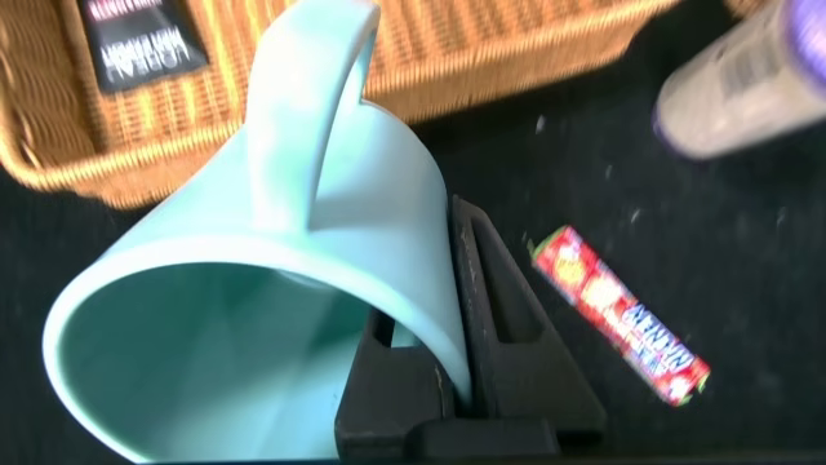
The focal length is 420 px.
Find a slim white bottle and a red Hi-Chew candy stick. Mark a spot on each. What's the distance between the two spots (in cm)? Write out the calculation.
Slim white bottle: pixel (744, 94), depth ~ 22.0 cm
Red Hi-Chew candy stick: pixel (669, 367), depth ~ 25.7 cm
Offset in the image plane ~ 15.8 cm
Depth offset = 25.7 - 22.0 = 3.7 cm
Total distance = sqrt(offset in the image plane**2 + depth offset**2) = sqrt(15.8**2 + 3.7**2) = 16.2 cm
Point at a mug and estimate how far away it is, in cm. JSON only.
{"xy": [201, 333], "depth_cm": 12.4}
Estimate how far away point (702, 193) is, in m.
0.286
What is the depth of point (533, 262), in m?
0.281
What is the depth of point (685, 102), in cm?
26.0
